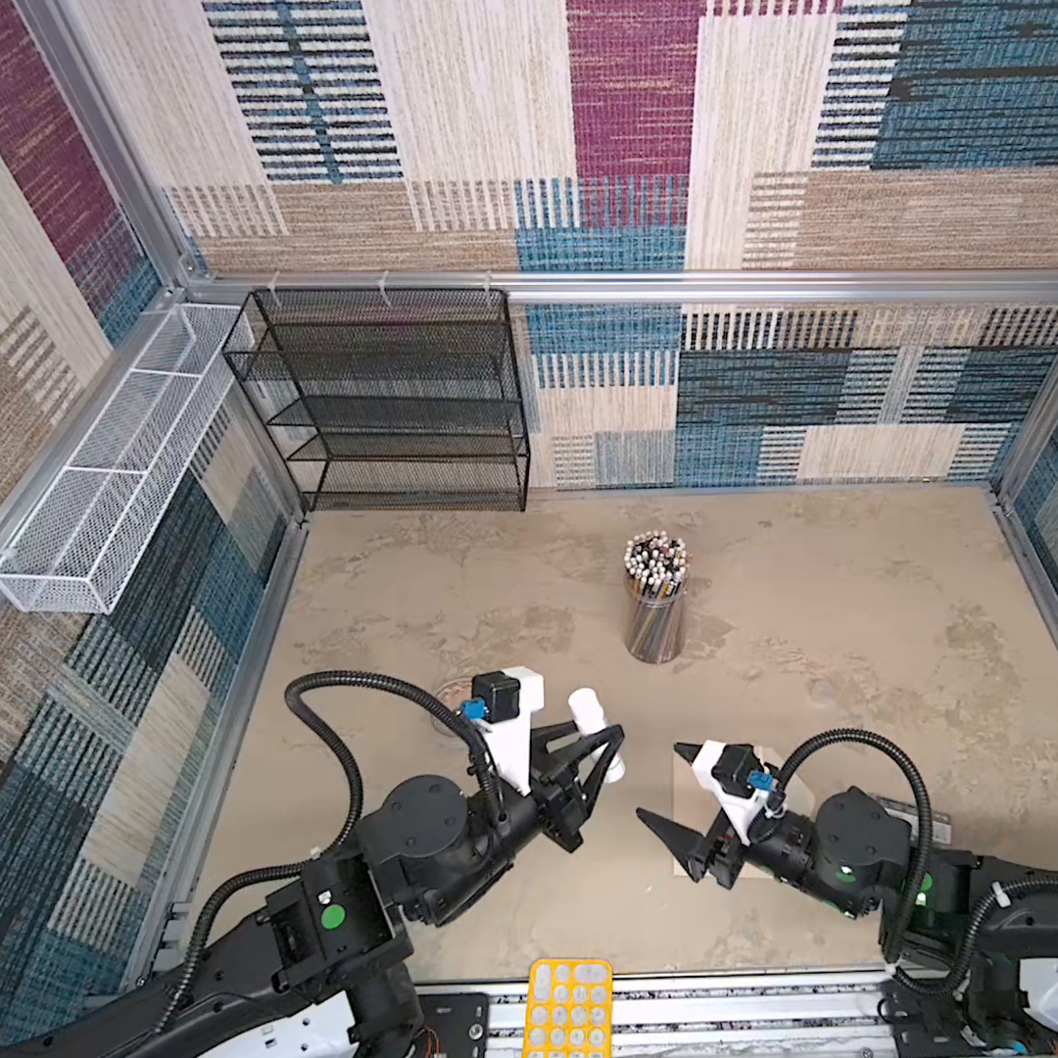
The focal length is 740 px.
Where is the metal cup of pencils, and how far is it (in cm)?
(654, 562), 89.0 cm
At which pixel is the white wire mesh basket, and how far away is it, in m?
(73, 552), 0.713 m
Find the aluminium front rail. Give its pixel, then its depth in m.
(690, 1039), 0.751 m
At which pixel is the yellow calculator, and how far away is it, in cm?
(569, 1003), 75.6 cm
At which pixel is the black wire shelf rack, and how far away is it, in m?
(365, 400), 1.111 m
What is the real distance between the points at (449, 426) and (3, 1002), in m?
0.832
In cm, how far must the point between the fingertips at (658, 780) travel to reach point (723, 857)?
10.7
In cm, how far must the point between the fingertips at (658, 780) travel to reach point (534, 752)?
15.8
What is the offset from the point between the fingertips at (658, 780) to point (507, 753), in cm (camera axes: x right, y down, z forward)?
-12.1, -6.2, -14.4
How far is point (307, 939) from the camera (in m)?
0.498
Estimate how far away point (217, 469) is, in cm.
104.8
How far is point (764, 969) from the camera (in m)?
0.804
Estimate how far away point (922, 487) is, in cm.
125.8
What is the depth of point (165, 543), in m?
0.925
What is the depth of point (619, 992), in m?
0.783
